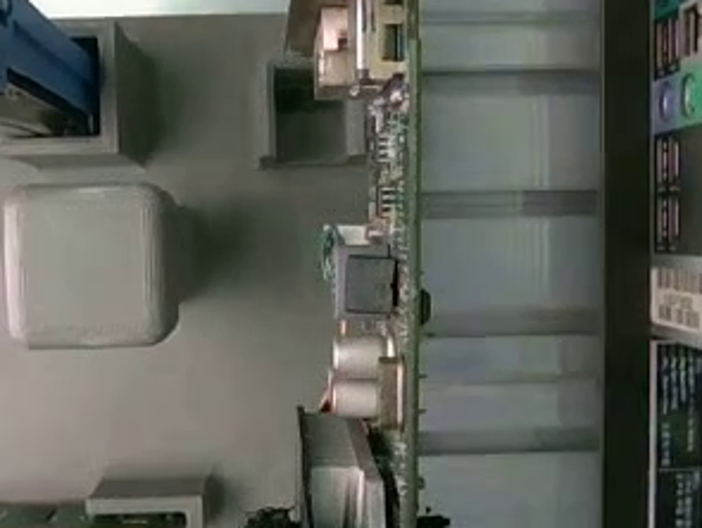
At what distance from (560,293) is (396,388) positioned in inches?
7.19

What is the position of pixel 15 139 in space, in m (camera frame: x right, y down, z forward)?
(-0.094, -0.035, 0.257)

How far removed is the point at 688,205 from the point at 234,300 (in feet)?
0.460

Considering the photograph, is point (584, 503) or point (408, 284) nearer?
point (408, 284)

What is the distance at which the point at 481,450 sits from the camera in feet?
1.035

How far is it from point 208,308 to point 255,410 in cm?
3.7

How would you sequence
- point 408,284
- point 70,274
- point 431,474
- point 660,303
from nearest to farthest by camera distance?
point 408,284
point 70,274
point 660,303
point 431,474

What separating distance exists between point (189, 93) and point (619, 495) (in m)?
0.189

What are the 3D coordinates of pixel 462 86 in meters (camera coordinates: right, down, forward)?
(0.036, -0.058, 0.310)

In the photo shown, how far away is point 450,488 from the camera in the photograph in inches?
12.42

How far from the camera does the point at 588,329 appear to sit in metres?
0.315

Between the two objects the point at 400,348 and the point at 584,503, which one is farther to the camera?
the point at 584,503

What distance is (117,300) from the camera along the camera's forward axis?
6.34 inches

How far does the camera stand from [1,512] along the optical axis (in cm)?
28.9

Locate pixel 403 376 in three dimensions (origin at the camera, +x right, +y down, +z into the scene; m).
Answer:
(0.008, 0.017, 0.138)

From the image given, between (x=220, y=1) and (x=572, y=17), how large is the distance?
0.115 m

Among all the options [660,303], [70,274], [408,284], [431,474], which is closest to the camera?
[408,284]

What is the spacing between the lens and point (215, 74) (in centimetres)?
29.9

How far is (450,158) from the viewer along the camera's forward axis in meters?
0.311

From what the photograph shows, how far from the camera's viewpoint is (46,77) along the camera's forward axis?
0.703 feet

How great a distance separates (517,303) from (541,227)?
0.086 feet

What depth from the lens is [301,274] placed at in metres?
0.304

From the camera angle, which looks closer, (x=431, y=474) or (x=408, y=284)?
(x=408, y=284)
